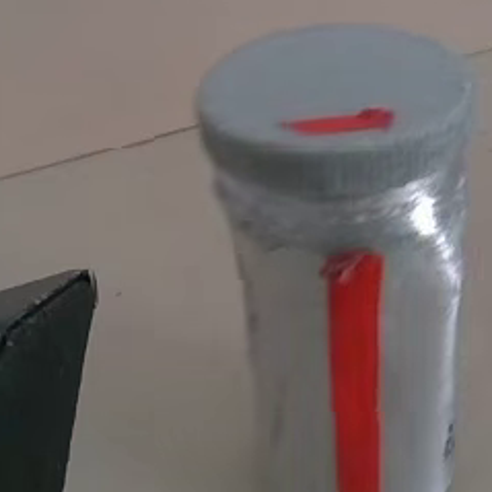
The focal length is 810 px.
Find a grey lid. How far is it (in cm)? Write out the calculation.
Position in the image: (324, 73)
Edges: (198, 111), (472, 111)
Size in the image = 472 - 198 = 274 px
Physical size ~ 5.0 cm
Distance = focal length * physical size / size in the image = 810 * 5.0 / 274 = 14.8 cm
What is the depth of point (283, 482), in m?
0.197
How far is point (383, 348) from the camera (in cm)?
16.4
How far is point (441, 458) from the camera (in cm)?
19.7
